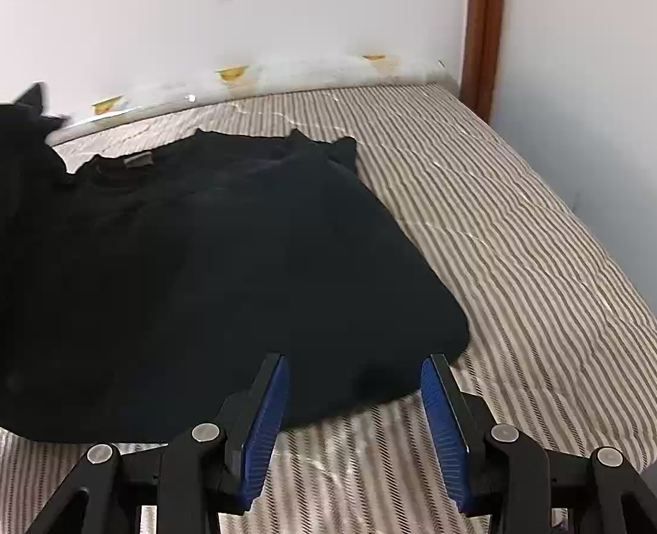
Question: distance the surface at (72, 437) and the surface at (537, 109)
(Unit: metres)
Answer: 0.714

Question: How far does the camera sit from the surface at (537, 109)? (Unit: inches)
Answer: 19.7

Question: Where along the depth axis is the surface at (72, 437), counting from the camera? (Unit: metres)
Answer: 0.177

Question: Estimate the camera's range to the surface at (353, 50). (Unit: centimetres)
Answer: 58.8

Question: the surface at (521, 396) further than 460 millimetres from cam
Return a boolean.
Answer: False

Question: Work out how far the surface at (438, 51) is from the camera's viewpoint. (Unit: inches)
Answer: 24.0

